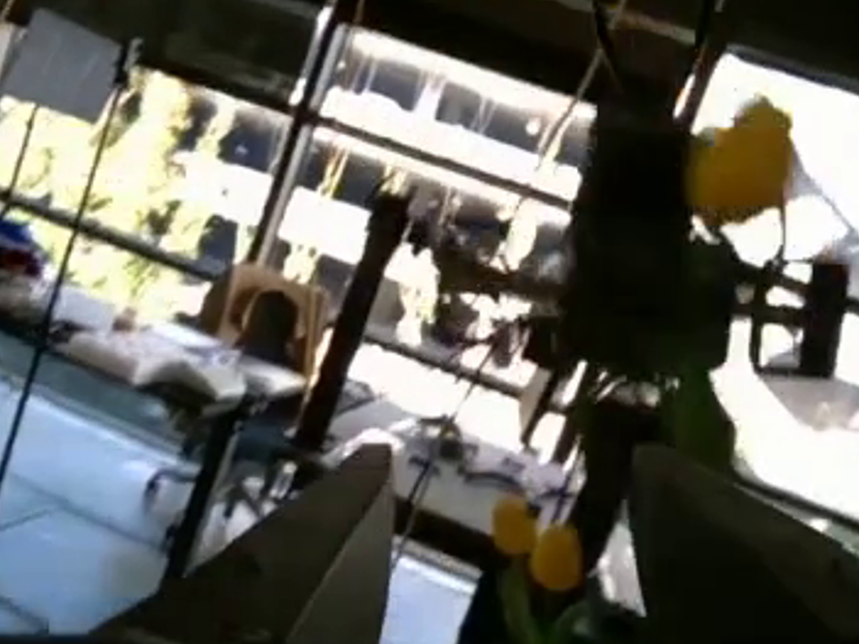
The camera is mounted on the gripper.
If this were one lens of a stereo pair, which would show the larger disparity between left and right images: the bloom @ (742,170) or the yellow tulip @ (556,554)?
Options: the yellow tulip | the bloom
the bloom
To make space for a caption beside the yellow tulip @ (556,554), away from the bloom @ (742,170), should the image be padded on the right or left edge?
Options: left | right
left
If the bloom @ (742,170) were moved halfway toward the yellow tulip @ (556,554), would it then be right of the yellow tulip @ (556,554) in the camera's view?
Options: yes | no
yes
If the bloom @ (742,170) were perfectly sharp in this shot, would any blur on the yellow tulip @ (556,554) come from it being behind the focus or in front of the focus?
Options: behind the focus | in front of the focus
behind the focus
